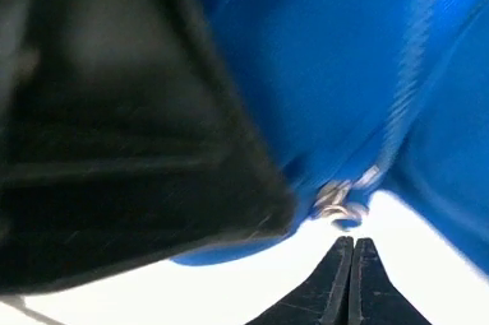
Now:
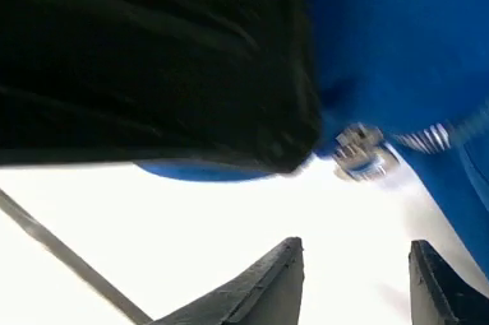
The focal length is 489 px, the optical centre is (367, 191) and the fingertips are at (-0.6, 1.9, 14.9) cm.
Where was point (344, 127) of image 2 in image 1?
[319, 187]
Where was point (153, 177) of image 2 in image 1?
[191, 267]
